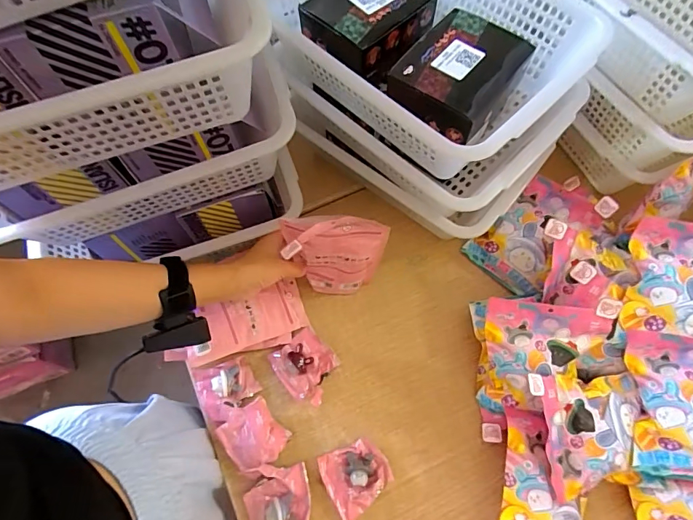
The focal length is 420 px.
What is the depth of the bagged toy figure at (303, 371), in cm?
55.2
